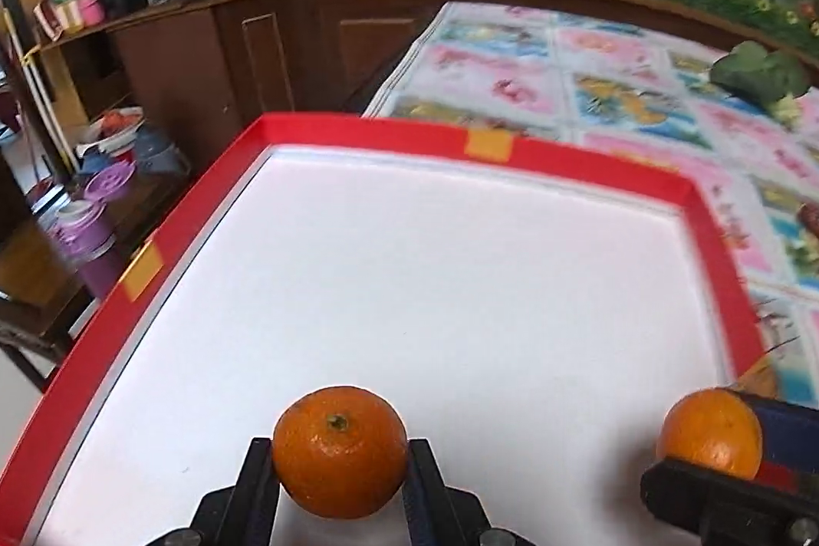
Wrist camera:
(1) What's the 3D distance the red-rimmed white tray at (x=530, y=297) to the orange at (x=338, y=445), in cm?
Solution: 12.0 cm
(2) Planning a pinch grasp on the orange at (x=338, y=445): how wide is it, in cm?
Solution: 3.1 cm
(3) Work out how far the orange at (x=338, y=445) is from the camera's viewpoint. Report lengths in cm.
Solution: 10.1 cm
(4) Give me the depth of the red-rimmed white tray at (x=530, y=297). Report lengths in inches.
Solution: 7.2 in
